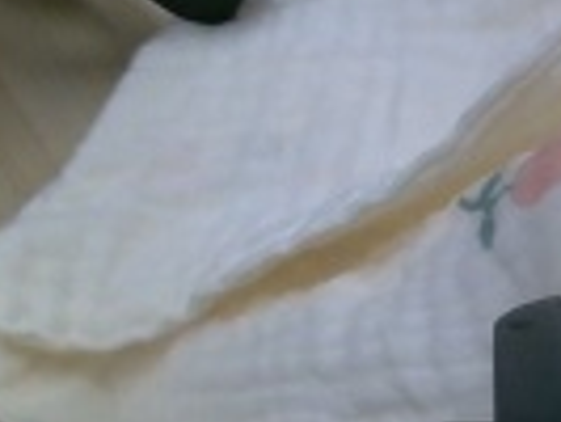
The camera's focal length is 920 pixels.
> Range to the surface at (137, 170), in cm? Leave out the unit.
20.4
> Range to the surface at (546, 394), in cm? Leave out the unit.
8.0
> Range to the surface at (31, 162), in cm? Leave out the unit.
22.9
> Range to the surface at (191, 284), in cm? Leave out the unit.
17.4
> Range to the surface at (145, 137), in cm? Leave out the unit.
21.1
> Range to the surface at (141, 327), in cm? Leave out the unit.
17.3
